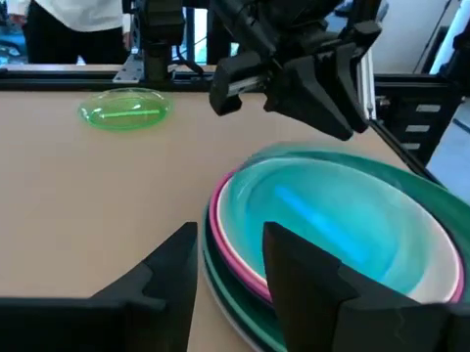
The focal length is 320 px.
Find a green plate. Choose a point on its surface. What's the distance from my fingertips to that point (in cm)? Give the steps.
Where the fingertips would meet: pixel (229, 234), depth ≈ 11.0 cm
Green plate: pixel (124, 108), depth ≈ 52.9 cm
Ahead = object depth − fingertip depth = 52.9 − 11.0 = 41.9 cm
Right of the fingertips ≈ -13.5 cm
Down from the fingertips ≈ -13.8 cm
Total distance = √(ahead² + right² + down²) = √(41.9² + (-13.5)² + (-13.8)²) = 46.1 cm
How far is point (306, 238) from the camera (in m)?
0.270
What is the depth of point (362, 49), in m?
0.288
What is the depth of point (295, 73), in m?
0.252
